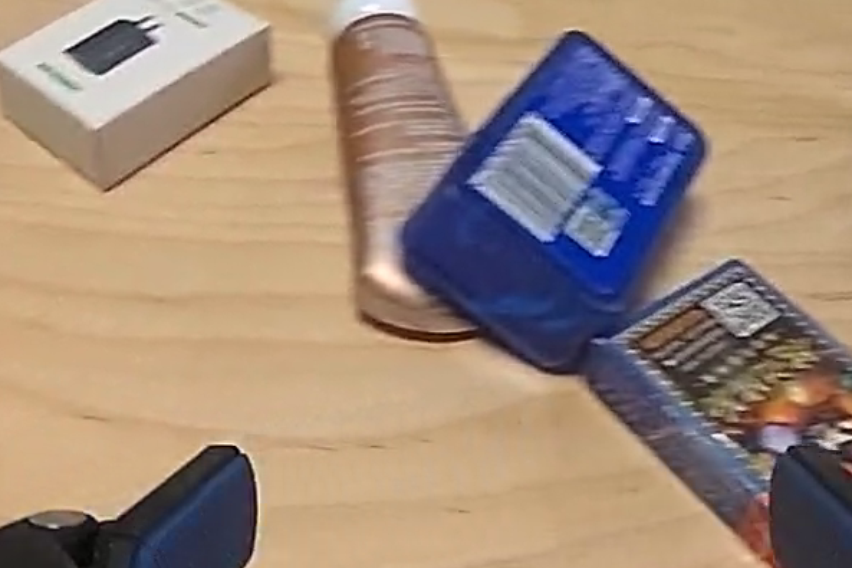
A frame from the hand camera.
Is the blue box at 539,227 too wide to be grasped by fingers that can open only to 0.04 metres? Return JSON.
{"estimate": true}

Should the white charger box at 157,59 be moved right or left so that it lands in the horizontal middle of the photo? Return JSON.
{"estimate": "right"}

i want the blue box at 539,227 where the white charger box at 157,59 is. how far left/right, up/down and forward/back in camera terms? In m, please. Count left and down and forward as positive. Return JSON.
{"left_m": 0.121, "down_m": -0.054, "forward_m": 0.054}

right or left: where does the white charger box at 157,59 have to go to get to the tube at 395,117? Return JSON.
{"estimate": "right"}

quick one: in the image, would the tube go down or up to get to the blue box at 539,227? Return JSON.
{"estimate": "down"}

